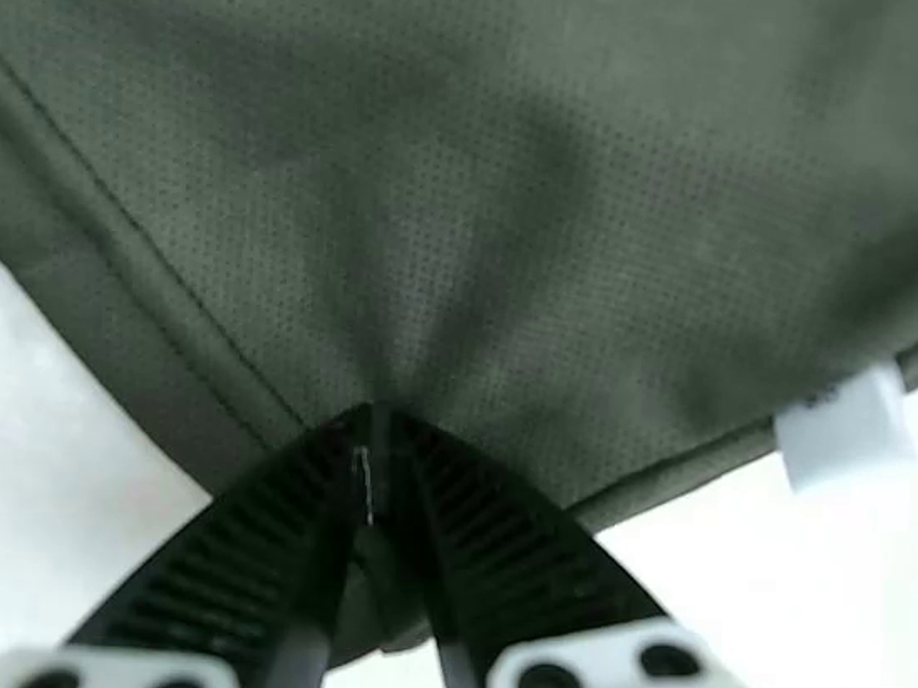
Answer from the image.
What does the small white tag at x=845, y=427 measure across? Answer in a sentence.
Measured across, the small white tag at x=845, y=427 comes to 1.3 cm.
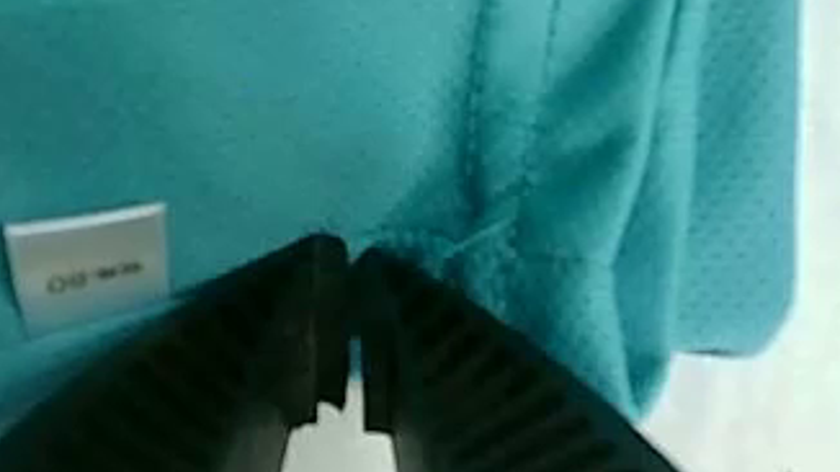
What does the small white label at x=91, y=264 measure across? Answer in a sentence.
Measured across, the small white label at x=91, y=264 comes to 1.1 cm.
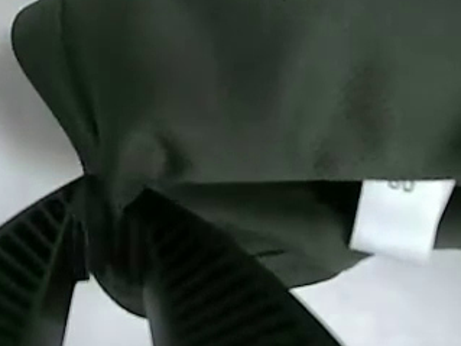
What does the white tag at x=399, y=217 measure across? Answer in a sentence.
Measured across, the white tag at x=399, y=217 comes to 2.0 cm.
